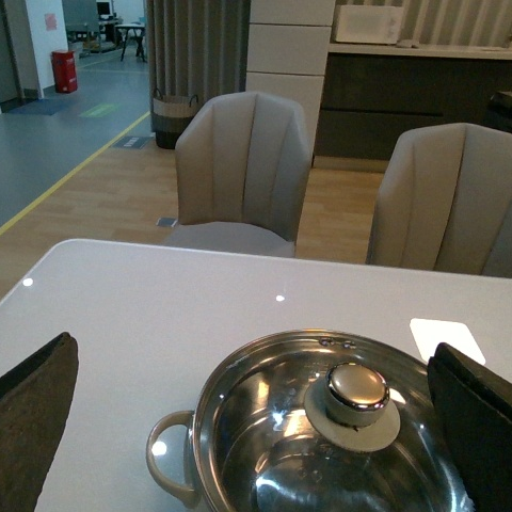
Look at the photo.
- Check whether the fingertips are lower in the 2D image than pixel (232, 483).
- No.
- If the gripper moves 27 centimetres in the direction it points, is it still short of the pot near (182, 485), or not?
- No.
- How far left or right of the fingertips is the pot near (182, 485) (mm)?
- Left by 31 millimetres.
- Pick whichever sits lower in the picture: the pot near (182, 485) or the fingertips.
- The pot near (182, 485).
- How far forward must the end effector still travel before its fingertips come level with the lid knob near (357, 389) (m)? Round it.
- Approximately 0.14 metres.
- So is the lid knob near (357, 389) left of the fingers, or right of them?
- Right.
